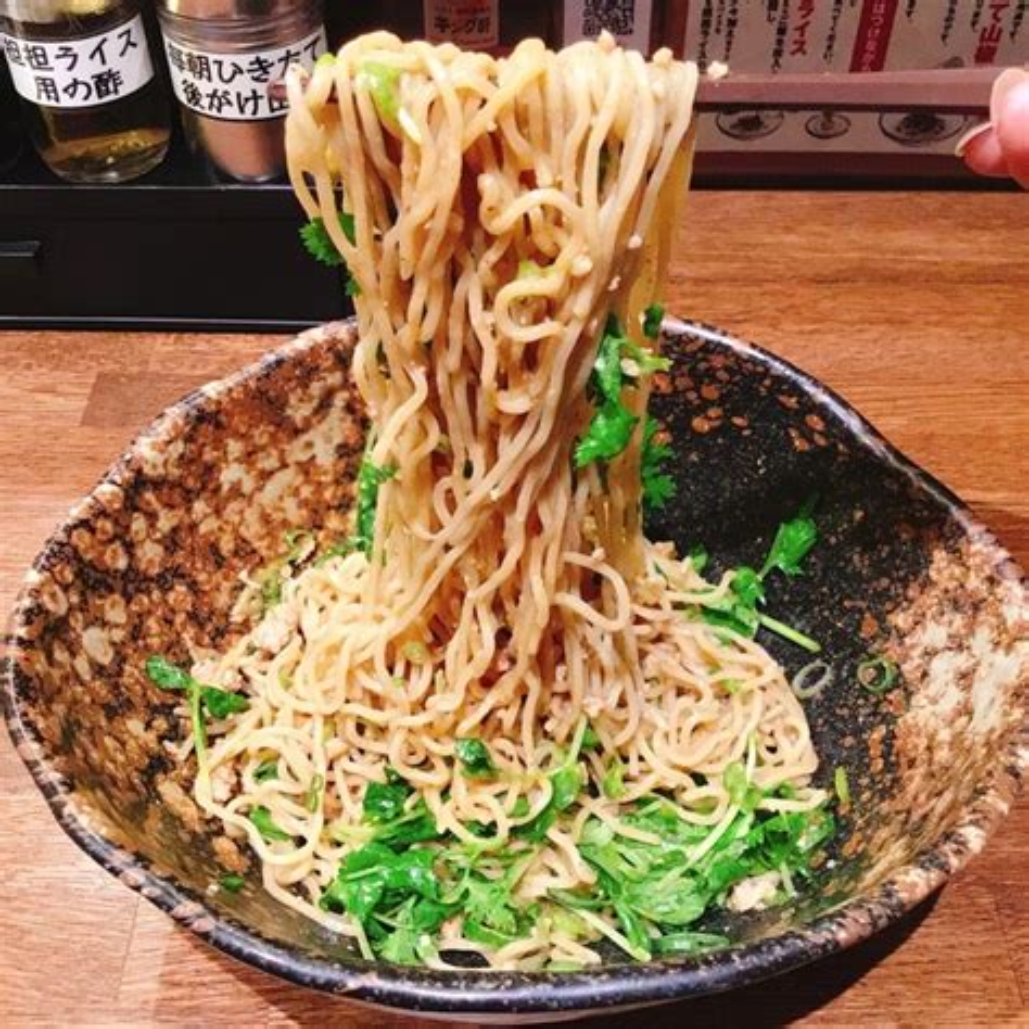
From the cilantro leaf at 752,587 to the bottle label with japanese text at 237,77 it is 21.1 centimeters.
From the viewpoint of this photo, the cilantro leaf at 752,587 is 52.1 centimeters away.
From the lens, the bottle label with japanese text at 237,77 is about 57.0 centimeters away.
